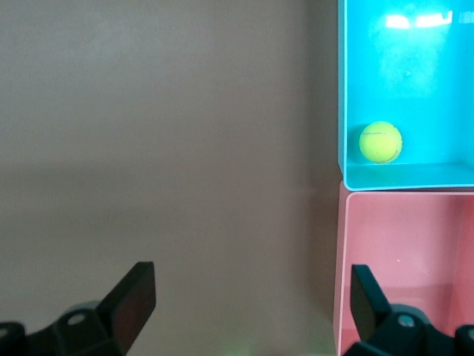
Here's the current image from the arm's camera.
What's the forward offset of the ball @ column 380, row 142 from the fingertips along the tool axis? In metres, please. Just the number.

0.345

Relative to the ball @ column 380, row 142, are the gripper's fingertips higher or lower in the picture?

Lower.

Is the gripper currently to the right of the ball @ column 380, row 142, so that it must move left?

No.

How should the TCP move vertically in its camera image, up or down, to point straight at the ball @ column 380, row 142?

up

